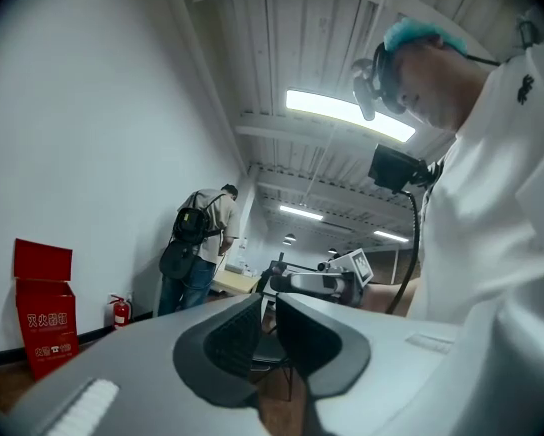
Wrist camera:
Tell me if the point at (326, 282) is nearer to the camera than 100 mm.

Nope.

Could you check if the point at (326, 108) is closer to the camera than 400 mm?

Nope.

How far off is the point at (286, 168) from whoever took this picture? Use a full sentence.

As far as I can tell, the point at (286, 168) is 2630 mm from the camera.

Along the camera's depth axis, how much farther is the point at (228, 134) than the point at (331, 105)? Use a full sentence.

The difference in camera distance, the point at (228, 134) minus the point at (331, 105), is 869 mm.

